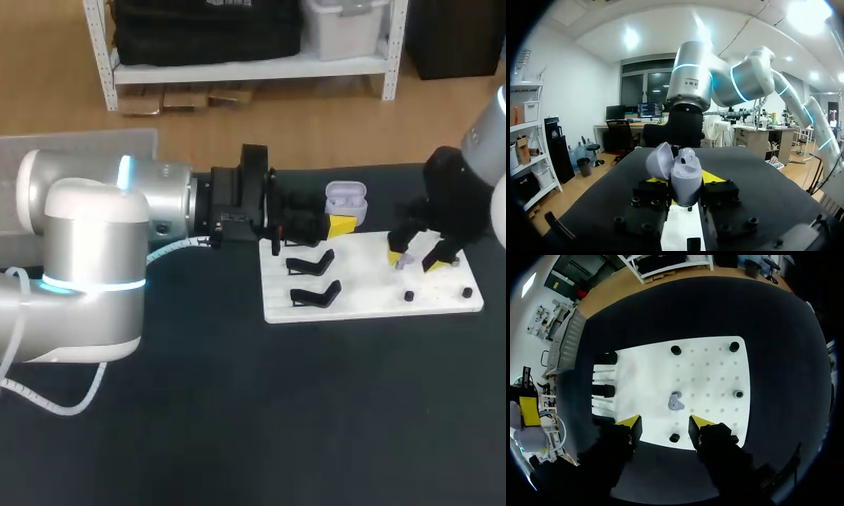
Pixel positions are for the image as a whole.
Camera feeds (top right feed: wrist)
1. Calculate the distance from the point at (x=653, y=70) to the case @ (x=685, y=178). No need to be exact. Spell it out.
Three hundred twenty-six centimetres.
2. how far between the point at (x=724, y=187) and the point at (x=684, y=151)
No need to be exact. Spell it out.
Five centimetres.
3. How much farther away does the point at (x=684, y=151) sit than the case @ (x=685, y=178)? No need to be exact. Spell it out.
Two centimetres.
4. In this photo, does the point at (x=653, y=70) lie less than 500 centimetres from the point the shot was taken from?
Yes.
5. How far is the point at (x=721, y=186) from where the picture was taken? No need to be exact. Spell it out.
Eight centimetres.
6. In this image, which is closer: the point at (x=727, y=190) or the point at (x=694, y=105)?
The point at (x=727, y=190).
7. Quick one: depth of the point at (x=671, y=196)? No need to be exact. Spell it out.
Ten centimetres.
